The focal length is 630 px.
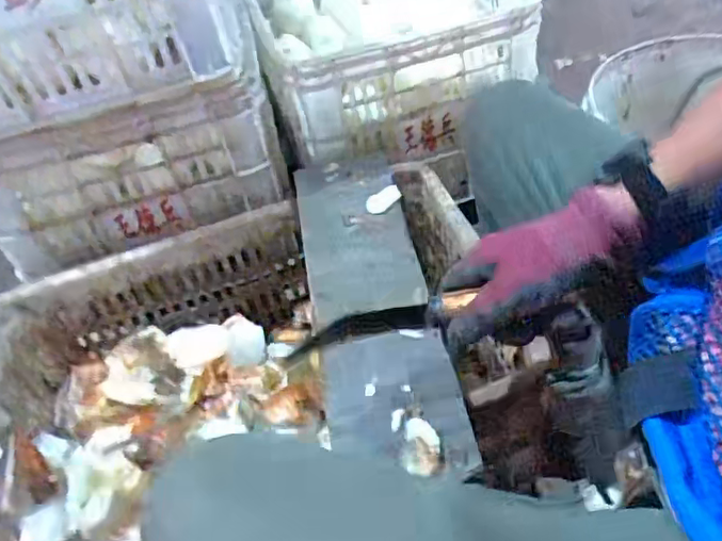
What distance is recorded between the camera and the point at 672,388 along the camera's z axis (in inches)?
14.96

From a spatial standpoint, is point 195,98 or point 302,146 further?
point 302,146

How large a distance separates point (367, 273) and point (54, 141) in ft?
1.133

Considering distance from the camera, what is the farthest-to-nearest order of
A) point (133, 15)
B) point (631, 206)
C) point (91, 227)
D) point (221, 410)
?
point (91, 227), point (221, 410), point (133, 15), point (631, 206)

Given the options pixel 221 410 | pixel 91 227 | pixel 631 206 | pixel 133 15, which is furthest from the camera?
pixel 91 227

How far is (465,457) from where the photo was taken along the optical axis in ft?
1.583

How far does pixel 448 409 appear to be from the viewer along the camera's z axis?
508mm

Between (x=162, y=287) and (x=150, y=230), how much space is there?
7.0 centimetres

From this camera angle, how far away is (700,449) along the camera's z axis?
0.291 meters

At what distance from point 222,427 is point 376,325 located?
0.909ft

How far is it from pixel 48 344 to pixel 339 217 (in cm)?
37.8

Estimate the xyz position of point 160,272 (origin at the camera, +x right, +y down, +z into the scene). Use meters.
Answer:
(-0.229, 0.000, 0.765)

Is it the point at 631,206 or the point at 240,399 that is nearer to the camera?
the point at 631,206

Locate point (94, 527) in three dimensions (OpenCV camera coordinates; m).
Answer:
(-0.223, 0.217, 0.582)

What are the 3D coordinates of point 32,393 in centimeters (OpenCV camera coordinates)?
(-34.5, 12.9, 72.6)

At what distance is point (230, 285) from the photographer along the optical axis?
2.645 feet

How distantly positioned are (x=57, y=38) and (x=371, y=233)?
0.341 metres

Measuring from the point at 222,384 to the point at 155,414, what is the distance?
69 mm

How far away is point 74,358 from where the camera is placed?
0.801 meters

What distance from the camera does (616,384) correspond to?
397 mm

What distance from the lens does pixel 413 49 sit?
0.711 meters

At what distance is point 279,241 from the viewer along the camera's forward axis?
2.524ft
